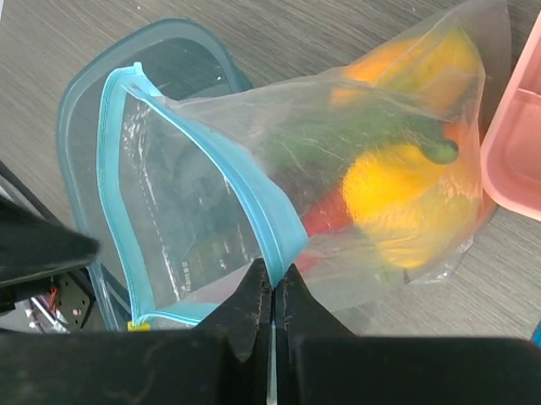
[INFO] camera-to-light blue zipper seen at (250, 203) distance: 134 millimetres
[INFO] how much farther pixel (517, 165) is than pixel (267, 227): 169 millimetres
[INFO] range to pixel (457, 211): 267 millimetres
